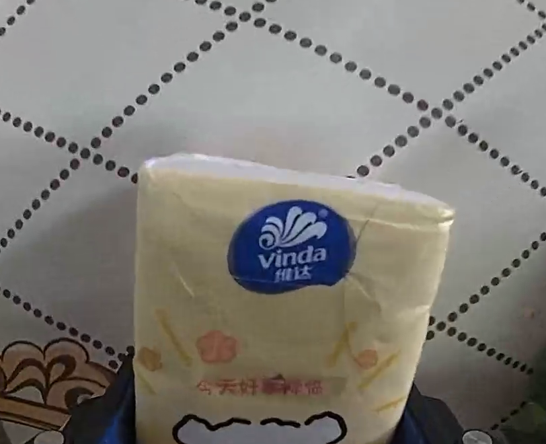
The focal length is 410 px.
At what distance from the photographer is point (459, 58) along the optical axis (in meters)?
0.105

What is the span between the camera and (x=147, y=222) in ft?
0.257

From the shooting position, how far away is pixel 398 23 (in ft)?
0.339

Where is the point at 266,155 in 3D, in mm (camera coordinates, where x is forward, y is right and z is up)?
(109, -2, 18)

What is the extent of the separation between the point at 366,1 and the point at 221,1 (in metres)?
0.040

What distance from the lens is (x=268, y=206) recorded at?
78 mm

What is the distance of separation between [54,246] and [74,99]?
0.044 m

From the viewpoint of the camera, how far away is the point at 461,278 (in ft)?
0.372

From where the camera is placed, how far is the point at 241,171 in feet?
0.265

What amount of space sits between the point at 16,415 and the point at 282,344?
116 millimetres

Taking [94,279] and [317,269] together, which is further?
[94,279]

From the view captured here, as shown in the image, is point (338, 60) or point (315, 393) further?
point (338, 60)

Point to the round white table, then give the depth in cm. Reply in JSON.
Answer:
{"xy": [322, 60], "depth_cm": 10.5}

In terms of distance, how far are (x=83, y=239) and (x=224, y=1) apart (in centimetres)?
7.9

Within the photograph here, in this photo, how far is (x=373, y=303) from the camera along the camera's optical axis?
3.16 inches

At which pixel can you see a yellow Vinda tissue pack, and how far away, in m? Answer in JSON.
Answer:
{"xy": [282, 323], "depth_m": 0.081}

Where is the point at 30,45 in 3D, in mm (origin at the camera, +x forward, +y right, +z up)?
(103, -74, 56)

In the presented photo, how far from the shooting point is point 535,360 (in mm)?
118
